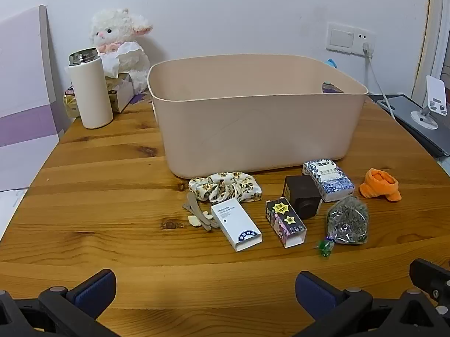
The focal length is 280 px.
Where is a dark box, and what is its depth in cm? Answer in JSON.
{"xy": [301, 191], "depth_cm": 29.5}
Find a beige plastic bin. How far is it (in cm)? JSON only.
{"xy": [246, 113], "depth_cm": 28.9}
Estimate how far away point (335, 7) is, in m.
0.57
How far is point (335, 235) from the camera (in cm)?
27.2
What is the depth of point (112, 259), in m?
0.28
